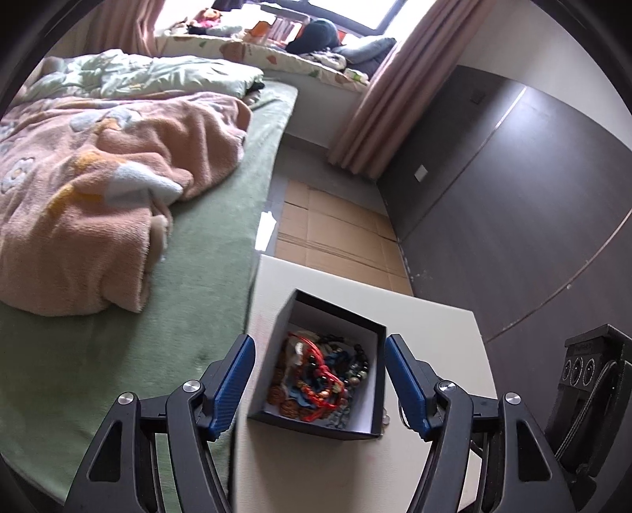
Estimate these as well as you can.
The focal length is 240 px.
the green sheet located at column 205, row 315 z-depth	0.226 metres
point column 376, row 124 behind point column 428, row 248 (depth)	0.202 metres
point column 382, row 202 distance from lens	1.604 metres
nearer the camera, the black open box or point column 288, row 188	the black open box
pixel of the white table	column 434, row 327
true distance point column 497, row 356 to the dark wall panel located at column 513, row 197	0.587 metres
